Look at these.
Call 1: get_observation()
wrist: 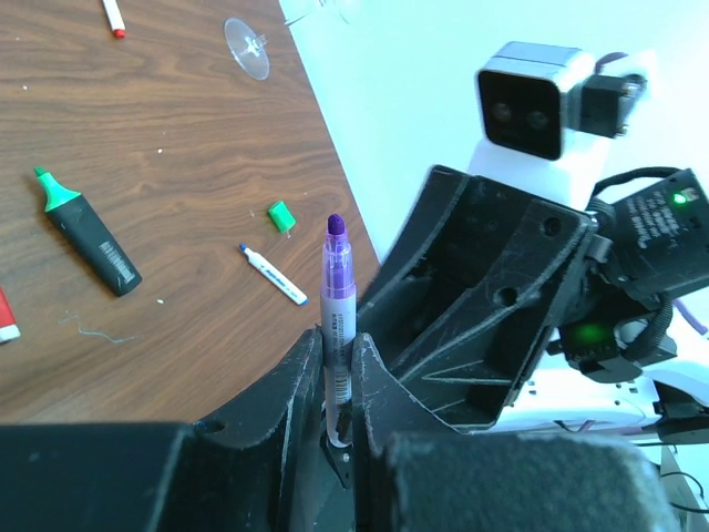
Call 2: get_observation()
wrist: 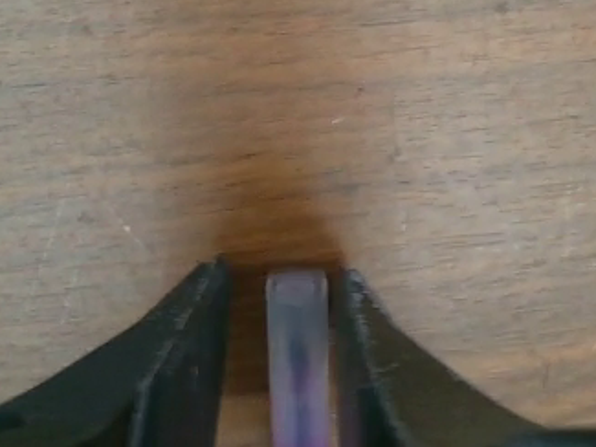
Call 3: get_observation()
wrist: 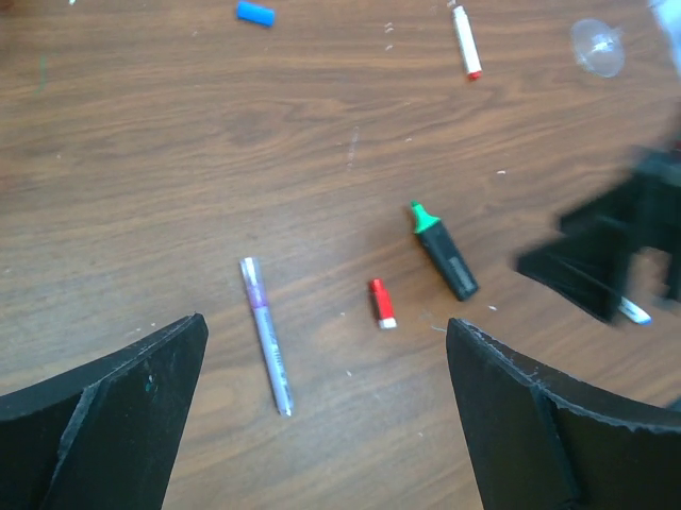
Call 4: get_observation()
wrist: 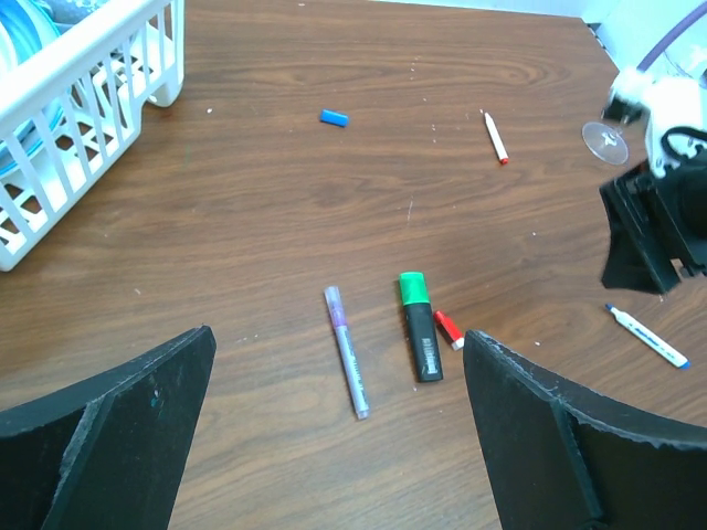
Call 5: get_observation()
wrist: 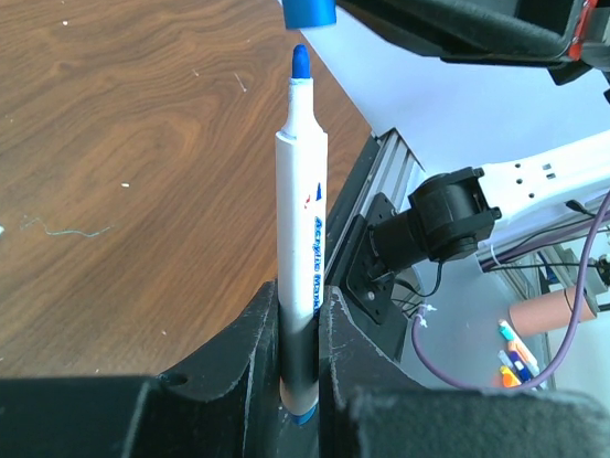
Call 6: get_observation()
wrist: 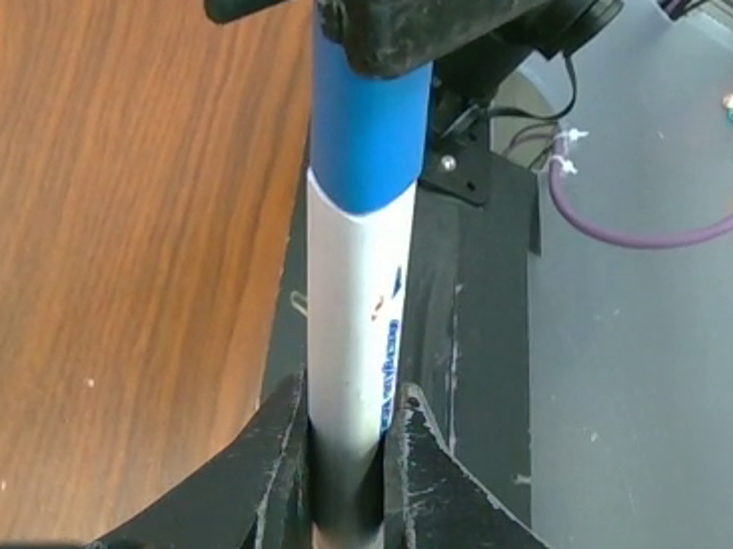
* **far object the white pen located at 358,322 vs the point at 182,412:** The point at 182,412.
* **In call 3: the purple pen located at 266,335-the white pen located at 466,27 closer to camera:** The purple pen.
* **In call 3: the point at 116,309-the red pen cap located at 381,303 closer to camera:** The point at 116,309.
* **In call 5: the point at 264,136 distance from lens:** 0.470 m.
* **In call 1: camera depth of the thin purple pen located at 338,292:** 0.126 m.
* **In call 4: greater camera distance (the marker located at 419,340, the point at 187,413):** The marker located at 419,340.
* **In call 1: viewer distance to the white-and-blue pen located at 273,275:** 0.474 m.
